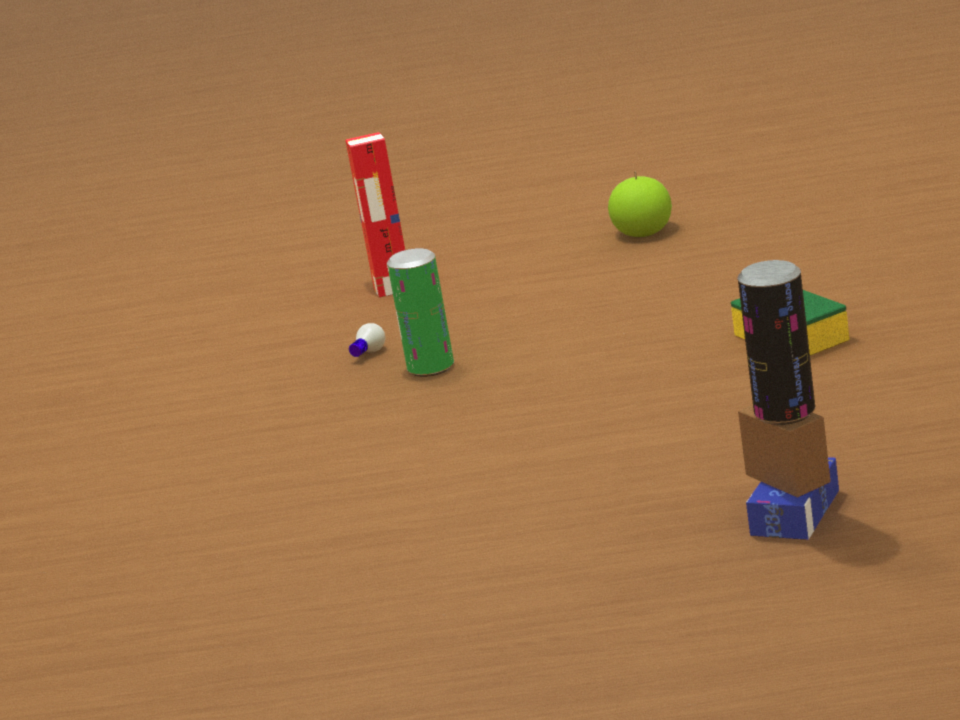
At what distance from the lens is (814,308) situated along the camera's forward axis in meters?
2.117

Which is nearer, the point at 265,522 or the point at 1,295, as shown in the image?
the point at 265,522

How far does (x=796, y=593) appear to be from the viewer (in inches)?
65.26

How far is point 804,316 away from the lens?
1706 mm

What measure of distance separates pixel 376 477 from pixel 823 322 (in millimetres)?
496

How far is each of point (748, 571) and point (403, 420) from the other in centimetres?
53.1

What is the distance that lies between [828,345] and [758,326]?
43.5 centimetres

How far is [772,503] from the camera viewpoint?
1739 millimetres

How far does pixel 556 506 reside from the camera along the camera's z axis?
187.7 cm

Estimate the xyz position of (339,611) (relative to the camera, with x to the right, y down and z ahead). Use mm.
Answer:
(-122, 219, 1756)

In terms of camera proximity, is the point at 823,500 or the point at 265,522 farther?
the point at 265,522

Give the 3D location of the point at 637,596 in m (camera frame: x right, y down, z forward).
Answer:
(0.132, 0.199, 1.695)

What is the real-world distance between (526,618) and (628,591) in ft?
0.296

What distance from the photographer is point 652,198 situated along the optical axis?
249.8cm

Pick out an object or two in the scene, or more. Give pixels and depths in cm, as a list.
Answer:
- box (376,205): 244.7 cm

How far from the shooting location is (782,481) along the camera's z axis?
5.745 ft

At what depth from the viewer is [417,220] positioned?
2752 millimetres

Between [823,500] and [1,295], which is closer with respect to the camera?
[823,500]
